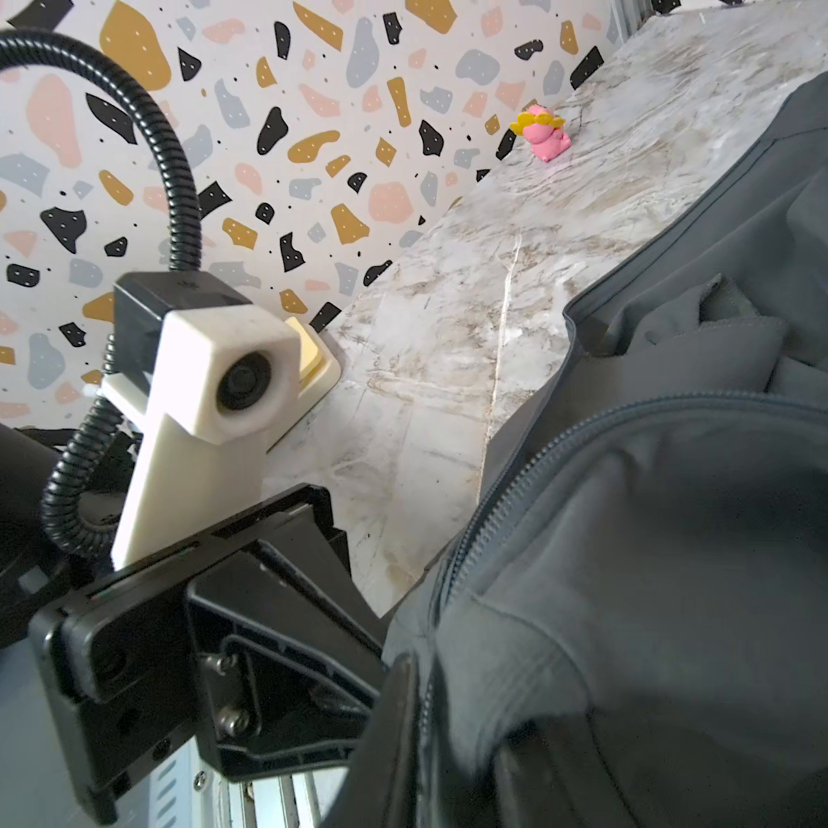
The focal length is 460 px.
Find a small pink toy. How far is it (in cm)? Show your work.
Pixel: (539, 125)
Opposite edges: (525, 111), (563, 151)
Size in the image = √((563 − 525)² + (151 − 111)²) = 55 px
Actual size ≈ 5.9 cm
Distance = focal length × actual size / size in the image = 460 × 5.9 / 55 = 49.3 cm
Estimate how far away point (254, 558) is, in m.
0.15
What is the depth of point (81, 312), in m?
0.54
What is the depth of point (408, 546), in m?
0.33
